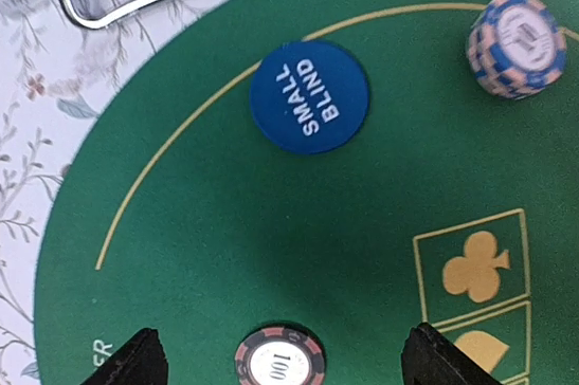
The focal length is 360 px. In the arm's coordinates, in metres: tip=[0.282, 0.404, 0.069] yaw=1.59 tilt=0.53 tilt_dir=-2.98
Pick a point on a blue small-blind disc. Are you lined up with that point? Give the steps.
Blue small-blind disc: pixel (310, 93)
Where the gripper would land: (294, 298)
Gap right in the image ≈ 0.010 m
Gap up in the image ≈ 0.085 m
Image right, in the arm's axes = (cos(yaw), sin(yaw)) = (cos(1.59), sin(1.59)) = (-0.019, 1.000)
Image up, in the arm's axes = (-sin(yaw), cos(yaw)) = (-1.000, -0.019)
Move = gap right × image right + gap up × image up = 0.010 × (-0.019, 1.000) + 0.085 × (-1.000, -0.019) = (-0.085, 0.008) m
New position = tip + move = (0.282, 0.404) + (-0.085, 0.008) = (0.197, 0.412) m
Distance to move = √((-0.085)² + 0.008²) = 0.085 m
Lined up (within 0.02 m)? 0.085 ≥ 0.02, so no
